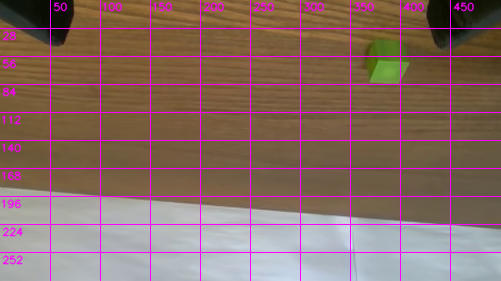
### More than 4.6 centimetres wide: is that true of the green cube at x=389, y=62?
Nope.

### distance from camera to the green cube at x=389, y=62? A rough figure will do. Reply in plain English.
Somewhere near 30 centimetres.

